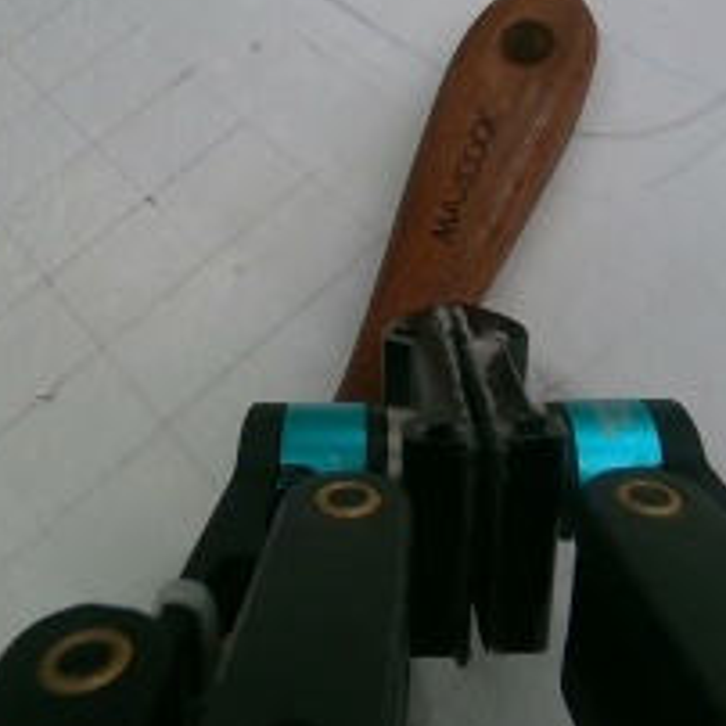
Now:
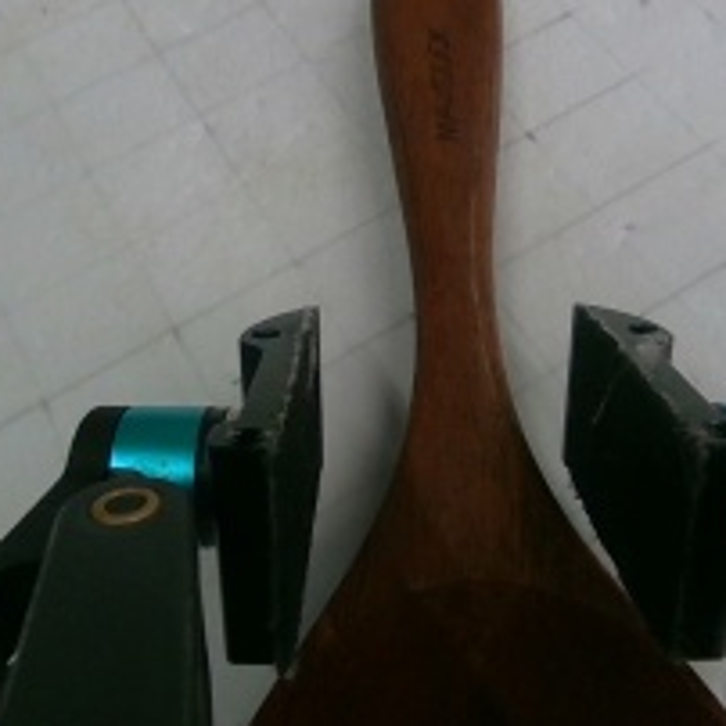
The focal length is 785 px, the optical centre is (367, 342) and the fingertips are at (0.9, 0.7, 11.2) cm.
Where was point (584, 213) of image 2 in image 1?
[196, 265]
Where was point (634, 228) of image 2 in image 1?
[242, 270]
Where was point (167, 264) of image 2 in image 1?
out of view
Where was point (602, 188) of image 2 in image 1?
[213, 237]
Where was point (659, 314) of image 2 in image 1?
[264, 350]
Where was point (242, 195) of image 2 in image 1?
out of view
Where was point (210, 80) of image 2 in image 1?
out of view
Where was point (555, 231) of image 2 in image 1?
[170, 288]
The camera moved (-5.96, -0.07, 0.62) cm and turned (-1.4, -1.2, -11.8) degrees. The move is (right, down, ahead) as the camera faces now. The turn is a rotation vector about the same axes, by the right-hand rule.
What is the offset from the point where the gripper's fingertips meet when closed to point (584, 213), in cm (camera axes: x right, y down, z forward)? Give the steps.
Same point in image 1: (196, 265)
Lens distortion: small
Corrected for the turn = (196, 265) rotated by (1.4, 1.2, 11.8) degrees = (234, 214)
Parallax in x = 234 − 584 = -350 px
Pixels from centre = 234 − 367 = -133 px
Depth = (focal length × move right − pixels from centre × move ahead) / parallax = (785 × (-5.96) − (-133) × 0.62) / (-350) = (-4678.6 − (-82.46)) / (-350) = -4596.14 / (-350) = 13.1 cm
Right of the camera = (x − centre x) × depth / focal length = (584 − 367) × 13.1 / 785 = 3.6 cm
Down from the camera = (y − centre y) × depth / focal length = (213 − 342) × 13.1 / 785 = -2.2 cm
Offset = (right, down, depth) − fingertips = (3.6, -2.2, 13.1) − (0.9, 0.7, 11.2) = (2.7, -2.9, 1.9) cm
If I closed now, would that point be between the fingertips? no
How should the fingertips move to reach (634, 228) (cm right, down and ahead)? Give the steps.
Same point in image 1: (242, 270)
Lens distortion: small
Corrected for the turn = (242, 270) rotated by (1.4, 1.2, 11.8) degrees = (278, 229)
Parallax in x = 278 − 634 = -356 px
Pixels from centre = 278 − 367 = -89 px
Depth = (focal length × move right − pixels from centre × move ahead) / parallax = (785 × (-5.96) − (-89) × 0.62) / (-356) = (-4678.6 − (-55.18)) / (-356) = -4623.42 / (-356) = 13.0 cm
Right of the camera = (x − centre x) × depth / focal length = (634 − 367) × 13.0 / 785 = 4.4 cm
Down from the camera = (y − centre y) × depth / focal length = (228 − 342) × 13.0 / 785 = -1.9 cm
Offset = (right, down, depth) − fingertips = (4.4, -1.9, 13.0) − (0.9, 0.7, 11.2) = (3.5, -2.6, 1.8) cm
If I closed now, would that point be between the fingertips? no
